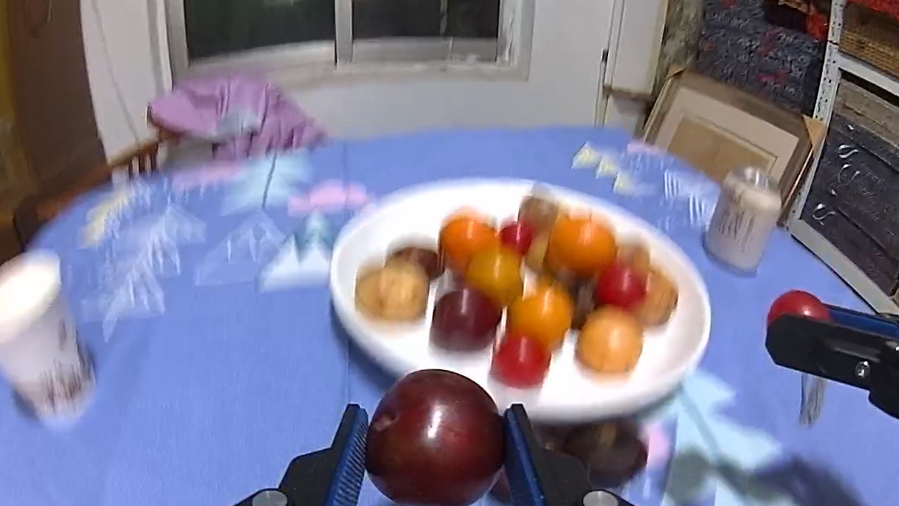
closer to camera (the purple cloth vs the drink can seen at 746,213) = The drink can.
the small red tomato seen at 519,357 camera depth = 22.5 cm.
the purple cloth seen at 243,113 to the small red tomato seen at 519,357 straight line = 96.2 cm.
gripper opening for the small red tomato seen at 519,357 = 2.9 cm.
